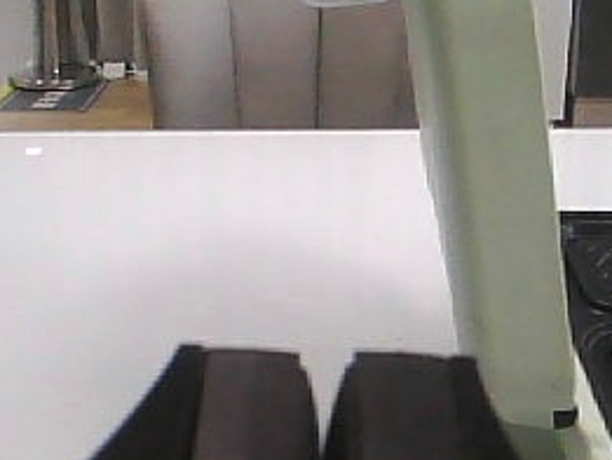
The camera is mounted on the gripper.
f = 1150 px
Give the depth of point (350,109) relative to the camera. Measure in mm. Looks like 1638 millimetres.
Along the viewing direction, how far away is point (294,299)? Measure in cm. Estimated at 63.5 centimetres.
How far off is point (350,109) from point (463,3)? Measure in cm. Somewhere around 133.5 centimetres.
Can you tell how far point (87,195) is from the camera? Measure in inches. That's 31.2 inches.
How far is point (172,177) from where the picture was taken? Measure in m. The camera is 0.826 metres from point (172,177).
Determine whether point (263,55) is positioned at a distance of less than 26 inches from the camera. no
